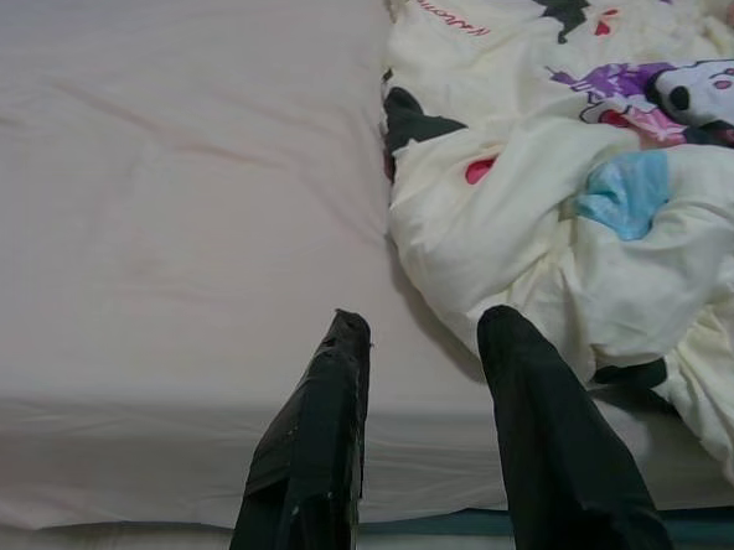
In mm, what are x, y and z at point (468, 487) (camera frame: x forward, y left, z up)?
(475, -96, -203)

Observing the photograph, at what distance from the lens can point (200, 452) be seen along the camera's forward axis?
1.473 feet

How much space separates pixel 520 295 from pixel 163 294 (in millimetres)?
305

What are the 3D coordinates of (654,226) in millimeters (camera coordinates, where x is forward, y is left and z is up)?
(335, -191, 32)

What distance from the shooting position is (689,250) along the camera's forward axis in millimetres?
319

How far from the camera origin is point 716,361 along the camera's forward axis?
1.107 feet

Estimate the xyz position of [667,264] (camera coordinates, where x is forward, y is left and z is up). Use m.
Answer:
(0.321, -0.192, 0.007)

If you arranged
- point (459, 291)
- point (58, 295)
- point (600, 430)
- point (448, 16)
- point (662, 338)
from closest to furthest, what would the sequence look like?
point (600, 430) < point (662, 338) < point (459, 291) < point (58, 295) < point (448, 16)

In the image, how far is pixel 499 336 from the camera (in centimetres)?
9.3

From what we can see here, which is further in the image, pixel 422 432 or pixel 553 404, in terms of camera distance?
pixel 422 432

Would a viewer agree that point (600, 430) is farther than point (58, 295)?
No

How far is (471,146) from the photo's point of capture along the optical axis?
1.564ft

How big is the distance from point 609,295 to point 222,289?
0.314 metres

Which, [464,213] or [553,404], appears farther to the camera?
[464,213]

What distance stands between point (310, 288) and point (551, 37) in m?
0.478

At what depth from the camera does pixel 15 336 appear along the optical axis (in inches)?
17.07

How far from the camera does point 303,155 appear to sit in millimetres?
572

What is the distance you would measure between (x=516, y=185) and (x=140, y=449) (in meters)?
0.390

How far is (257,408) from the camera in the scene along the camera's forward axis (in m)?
0.412

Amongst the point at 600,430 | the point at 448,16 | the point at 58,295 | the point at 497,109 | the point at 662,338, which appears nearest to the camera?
the point at 600,430

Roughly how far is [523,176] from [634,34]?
1.461ft

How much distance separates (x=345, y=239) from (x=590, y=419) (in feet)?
1.414

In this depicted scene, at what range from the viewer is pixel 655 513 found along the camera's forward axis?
2.34 inches
